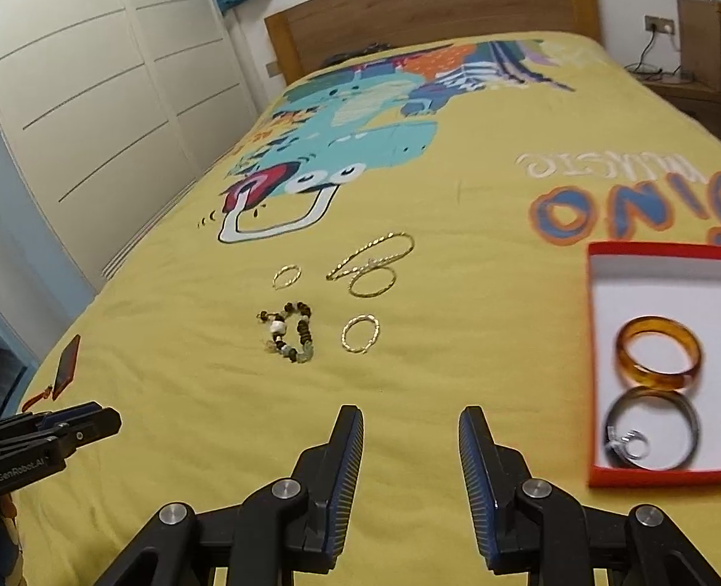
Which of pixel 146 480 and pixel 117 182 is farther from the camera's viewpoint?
pixel 117 182

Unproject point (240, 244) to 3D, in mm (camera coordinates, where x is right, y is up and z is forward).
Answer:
(-196, 80, 593)

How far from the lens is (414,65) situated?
1238mm

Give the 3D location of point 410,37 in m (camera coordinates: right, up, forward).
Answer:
(0.190, 1.206, 1.487)

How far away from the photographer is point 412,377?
299 millimetres

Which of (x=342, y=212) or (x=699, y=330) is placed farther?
(x=342, y=212)

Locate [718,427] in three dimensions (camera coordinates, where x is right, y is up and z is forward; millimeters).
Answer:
(250, -92, 165)

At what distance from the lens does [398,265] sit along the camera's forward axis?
408mm

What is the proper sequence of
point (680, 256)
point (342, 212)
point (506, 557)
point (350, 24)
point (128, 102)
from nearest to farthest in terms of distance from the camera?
1. point (506, 557)
2. point (680, 256)
3. point (342, 212)
4. point (128, 102)
5. point (350, 24)

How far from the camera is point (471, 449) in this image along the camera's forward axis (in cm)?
9.2

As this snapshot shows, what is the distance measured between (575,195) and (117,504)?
64.1 centimetres

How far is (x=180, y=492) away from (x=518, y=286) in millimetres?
373

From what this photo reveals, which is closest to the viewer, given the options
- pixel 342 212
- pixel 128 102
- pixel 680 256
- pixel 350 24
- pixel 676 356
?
pixel 676 356

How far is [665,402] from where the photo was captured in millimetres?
200

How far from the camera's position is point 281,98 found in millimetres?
1489

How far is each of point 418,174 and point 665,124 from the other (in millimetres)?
541

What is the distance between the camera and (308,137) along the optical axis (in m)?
0.981

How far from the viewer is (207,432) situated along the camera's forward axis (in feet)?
1.099

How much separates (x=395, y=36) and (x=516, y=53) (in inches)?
27.09

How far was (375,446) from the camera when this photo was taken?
26.4 cm

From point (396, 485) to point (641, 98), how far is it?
1032 millimetres

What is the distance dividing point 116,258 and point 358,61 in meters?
1.244

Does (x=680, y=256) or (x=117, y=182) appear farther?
(x=117, y=182)
